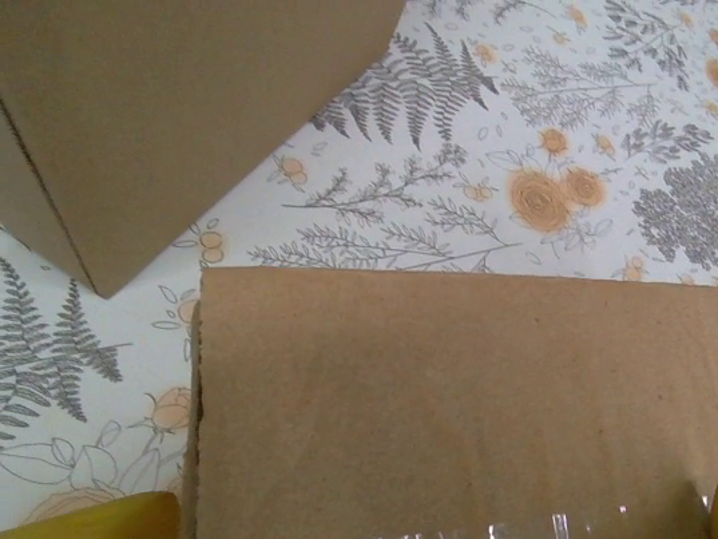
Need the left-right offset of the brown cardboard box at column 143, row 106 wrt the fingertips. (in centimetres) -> 8.9 centimetres to the left.
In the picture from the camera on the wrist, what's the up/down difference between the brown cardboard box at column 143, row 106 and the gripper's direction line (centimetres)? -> 6.2 centimetres up.
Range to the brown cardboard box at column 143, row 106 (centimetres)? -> 15.5 centimetres.
